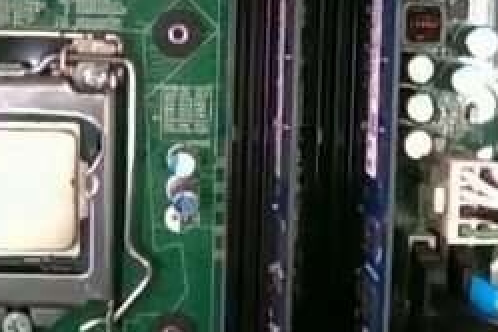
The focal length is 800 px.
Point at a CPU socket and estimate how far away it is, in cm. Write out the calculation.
Position in the image: (25, 111)
Edges: (26, 33), (26, 307)
Apparent span = 307 - 33 = 274 px
True span ≈ 6.6 cm
Depth = focal length · true span / apparent span = 800 · 6.6 / 274 = 19.3 cm
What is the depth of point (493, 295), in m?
0.172
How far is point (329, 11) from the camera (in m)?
0.186
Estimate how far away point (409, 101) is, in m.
0.186
